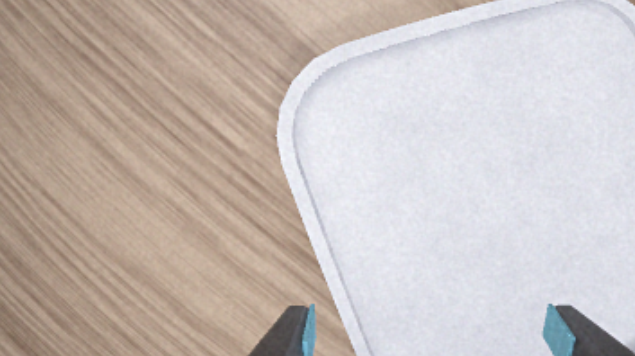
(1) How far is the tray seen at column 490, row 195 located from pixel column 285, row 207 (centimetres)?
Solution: Approximately 11.1 cm.
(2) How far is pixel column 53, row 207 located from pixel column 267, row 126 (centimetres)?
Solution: Approximately 15.6 cm.
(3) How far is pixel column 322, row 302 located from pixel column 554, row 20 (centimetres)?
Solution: Approximately 20.3 cm.
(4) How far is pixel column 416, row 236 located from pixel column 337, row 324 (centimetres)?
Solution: Approximately 7.3 cm.
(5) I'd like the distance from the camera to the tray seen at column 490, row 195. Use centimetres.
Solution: Approximately 24.3 cm.
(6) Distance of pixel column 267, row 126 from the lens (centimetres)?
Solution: Approximately 25.3 cm.
